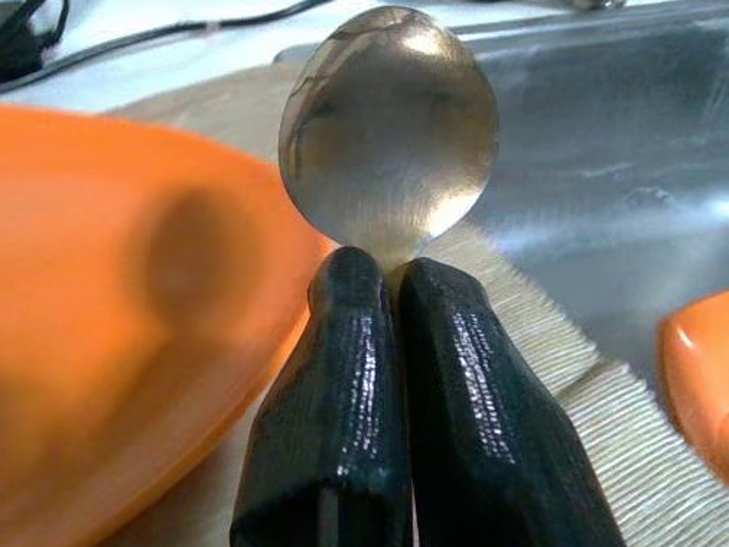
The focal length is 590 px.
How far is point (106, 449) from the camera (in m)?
0.146
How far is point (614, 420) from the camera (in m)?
0.153
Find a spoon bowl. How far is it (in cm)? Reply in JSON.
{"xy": [389, 140], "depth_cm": 11.0}
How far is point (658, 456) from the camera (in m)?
0.145
